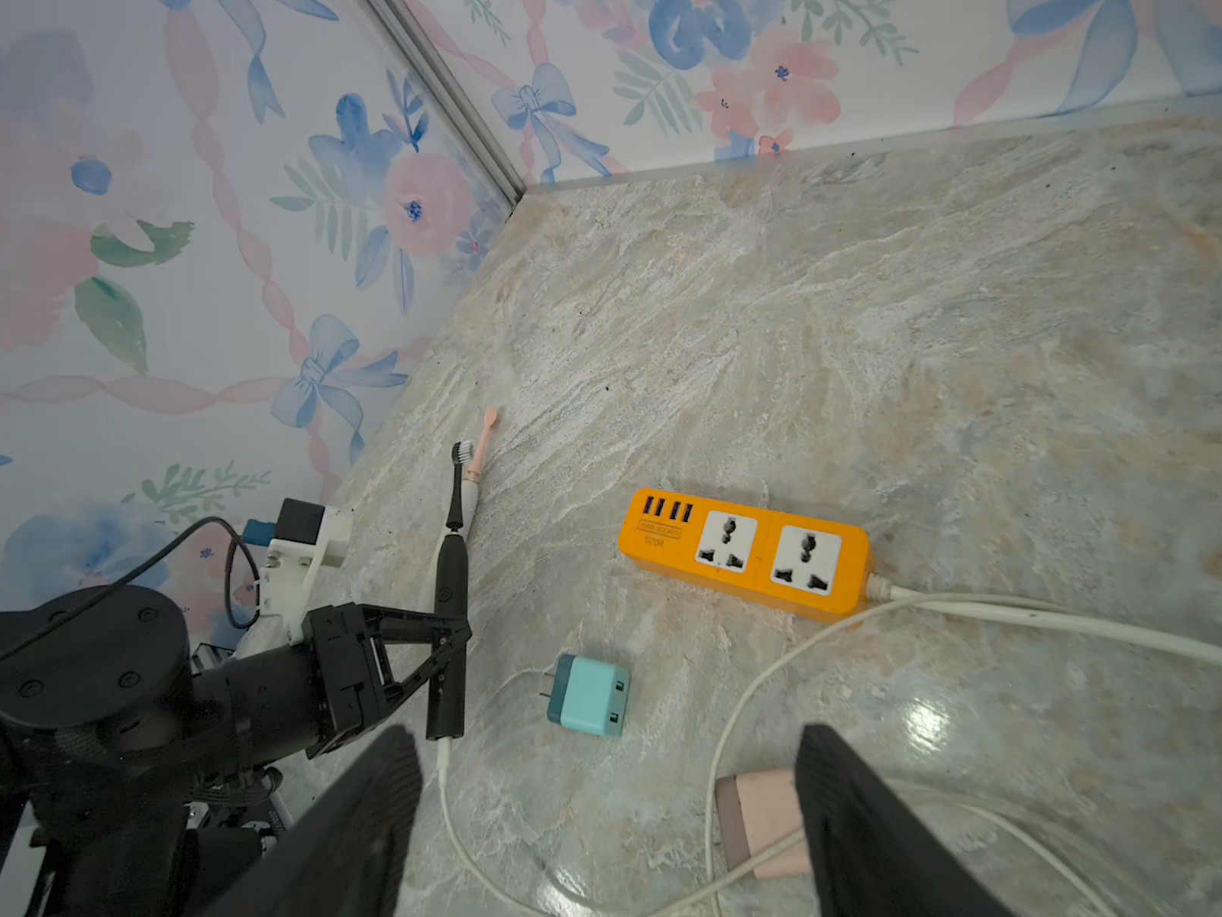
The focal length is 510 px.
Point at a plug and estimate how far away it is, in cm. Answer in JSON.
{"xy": [592, 685], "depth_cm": 33.0}
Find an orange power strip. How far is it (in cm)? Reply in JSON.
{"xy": [790, 562], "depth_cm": 30.1}
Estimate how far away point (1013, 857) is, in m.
0.227
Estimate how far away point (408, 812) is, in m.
0.091
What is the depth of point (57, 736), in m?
0.185
